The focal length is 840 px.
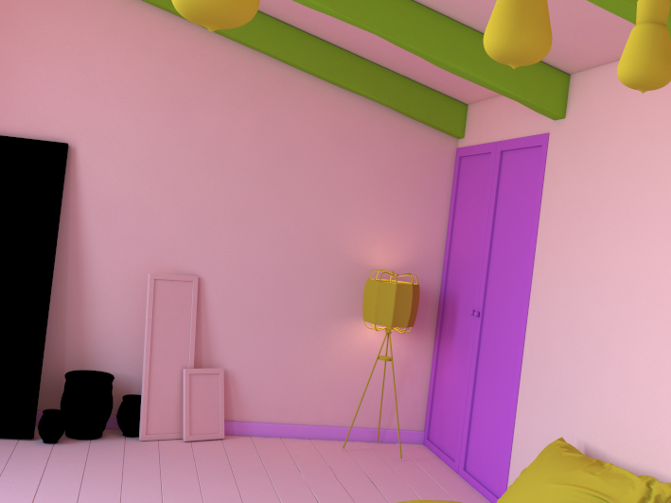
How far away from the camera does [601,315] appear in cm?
473

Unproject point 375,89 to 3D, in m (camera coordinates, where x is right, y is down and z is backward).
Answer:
(0.33, -1.33, -6.86)

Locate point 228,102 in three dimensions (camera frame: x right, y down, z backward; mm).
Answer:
(-858, -1196, -6736)

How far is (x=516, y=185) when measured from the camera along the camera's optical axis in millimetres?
6016

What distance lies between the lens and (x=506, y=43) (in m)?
1.22

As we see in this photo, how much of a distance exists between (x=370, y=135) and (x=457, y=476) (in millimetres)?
2832

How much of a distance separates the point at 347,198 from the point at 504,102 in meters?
1.52

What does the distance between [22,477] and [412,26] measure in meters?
3.73

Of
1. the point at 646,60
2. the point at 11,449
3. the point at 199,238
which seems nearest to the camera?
the point at 646,60

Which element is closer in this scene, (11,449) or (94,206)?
(11,449)

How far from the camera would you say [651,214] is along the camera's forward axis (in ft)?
14.3

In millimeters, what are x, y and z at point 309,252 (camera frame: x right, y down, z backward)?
(-212, 12, -6958)

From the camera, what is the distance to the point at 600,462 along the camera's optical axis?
4.24 meters

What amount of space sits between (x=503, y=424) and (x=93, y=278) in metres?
3.31

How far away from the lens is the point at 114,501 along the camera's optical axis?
16.7ft

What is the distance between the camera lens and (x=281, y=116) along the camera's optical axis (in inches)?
269

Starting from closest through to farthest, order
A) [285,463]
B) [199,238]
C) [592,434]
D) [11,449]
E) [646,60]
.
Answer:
[646,60] → [592,434] → [11,449] → [285,463] → [199,238]

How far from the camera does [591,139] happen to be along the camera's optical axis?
5030 mm

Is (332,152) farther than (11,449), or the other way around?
(332,152)

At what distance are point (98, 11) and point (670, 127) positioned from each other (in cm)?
434

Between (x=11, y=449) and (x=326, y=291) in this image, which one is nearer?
(x=11, y=449)

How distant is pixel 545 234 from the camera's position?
547 cm

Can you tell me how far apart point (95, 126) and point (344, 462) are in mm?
3241
